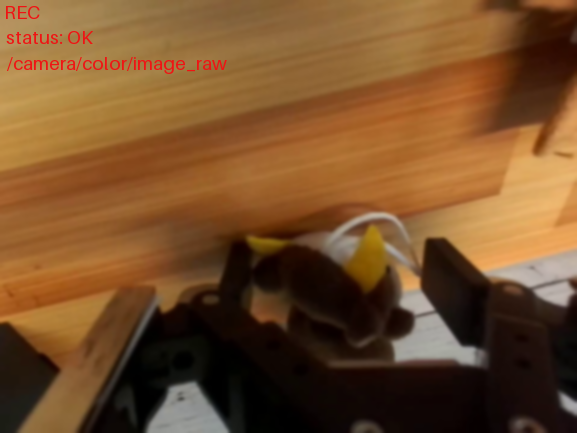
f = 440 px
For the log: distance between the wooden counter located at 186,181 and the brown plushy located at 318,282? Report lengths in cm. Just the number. 5.2
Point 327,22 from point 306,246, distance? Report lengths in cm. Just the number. 7.1
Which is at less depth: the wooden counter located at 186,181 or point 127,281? wooden counter located at 186,181
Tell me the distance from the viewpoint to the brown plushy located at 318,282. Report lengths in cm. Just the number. 14.0
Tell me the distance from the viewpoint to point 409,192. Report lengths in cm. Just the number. 15.8
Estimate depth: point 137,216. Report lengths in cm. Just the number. 14.1
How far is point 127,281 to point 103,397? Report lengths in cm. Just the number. 8.0
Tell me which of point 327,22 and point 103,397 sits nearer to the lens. point 103,397
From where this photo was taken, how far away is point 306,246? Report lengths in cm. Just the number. 15.2
